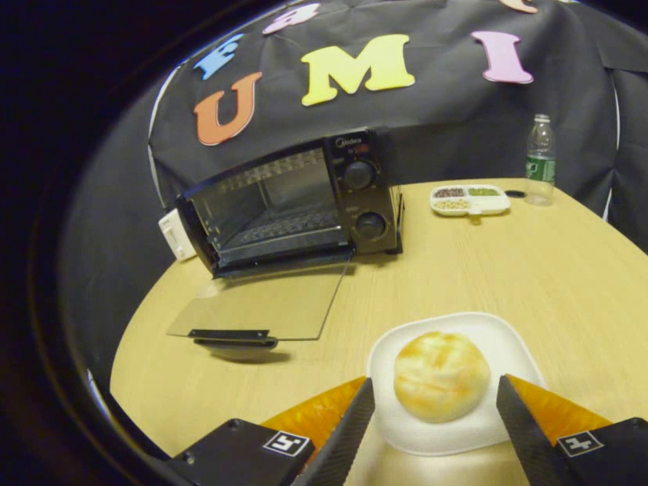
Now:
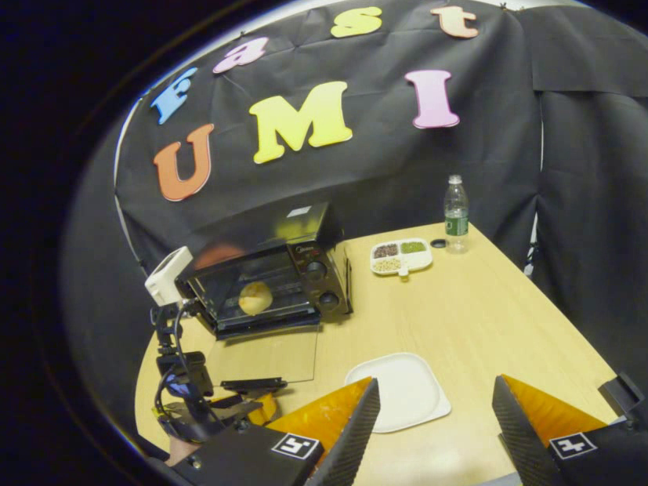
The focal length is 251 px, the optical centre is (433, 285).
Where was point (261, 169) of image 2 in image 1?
[309, 112]
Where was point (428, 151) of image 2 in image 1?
[498, 106]
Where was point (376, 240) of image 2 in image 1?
[437, 184]
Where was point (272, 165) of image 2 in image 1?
[321, 107]
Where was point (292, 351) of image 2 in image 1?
[306, 298]
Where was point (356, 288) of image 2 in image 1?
[408, 226]
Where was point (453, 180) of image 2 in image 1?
[539, 118]
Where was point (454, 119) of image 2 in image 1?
[528, 77]
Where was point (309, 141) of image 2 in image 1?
[365, 85]
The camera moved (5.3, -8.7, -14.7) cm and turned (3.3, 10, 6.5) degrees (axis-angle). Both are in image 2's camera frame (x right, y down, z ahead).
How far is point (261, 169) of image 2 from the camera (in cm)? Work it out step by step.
Same point in image 1: (309, 112)
Lens distortion: too large to triangulate
Estimated depth: about 63.1 cm
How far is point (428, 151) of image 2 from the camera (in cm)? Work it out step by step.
Same point in image 1: (498, 106)
Lens distortion: too large to triangulate
Estimated depth: about 78.3 cm
